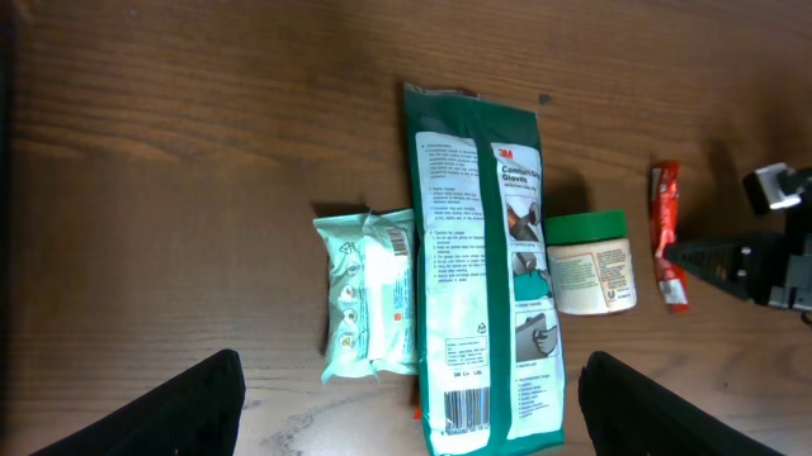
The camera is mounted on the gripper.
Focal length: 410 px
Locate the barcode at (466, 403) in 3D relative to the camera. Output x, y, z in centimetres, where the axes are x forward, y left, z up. [29.4, -4.1, -12.5]
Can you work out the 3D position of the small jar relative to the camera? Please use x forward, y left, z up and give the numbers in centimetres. [32.6, -14.1, -1.1]
